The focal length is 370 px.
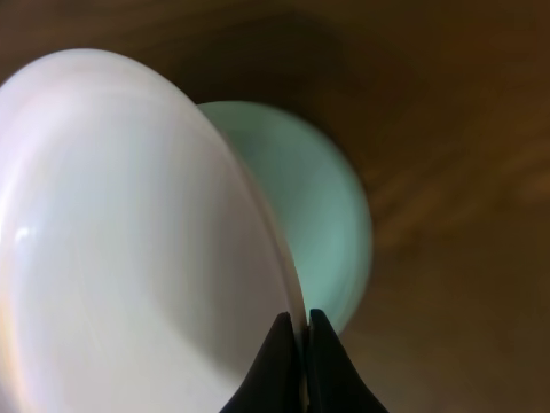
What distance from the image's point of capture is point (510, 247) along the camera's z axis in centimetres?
25.1

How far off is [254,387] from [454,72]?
0.918 ft

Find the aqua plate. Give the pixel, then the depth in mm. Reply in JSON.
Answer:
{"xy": [322, 218], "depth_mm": 260}

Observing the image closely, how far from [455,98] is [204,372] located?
25.0cm

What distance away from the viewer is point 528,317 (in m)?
0.24

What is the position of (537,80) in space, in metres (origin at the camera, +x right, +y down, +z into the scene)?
(0.193, -0.092, 0.261)

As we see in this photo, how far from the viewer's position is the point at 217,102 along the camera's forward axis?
0.920ft

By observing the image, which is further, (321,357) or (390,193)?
(390,193)

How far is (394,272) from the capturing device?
0.846 feet

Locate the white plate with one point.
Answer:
(111, 240)

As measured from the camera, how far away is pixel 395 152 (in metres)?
0.27

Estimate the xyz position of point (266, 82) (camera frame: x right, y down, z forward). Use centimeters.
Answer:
(-0.6, -9.4, 28.2)

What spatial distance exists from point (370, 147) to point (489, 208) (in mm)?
94

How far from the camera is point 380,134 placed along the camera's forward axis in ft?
0.88

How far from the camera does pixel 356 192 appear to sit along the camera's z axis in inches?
10.37

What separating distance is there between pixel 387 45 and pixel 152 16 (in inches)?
7.28

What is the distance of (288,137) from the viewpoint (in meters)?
0.27

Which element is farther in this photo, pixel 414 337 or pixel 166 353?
pixel 414 337

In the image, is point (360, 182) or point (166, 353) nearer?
point (166, 353)
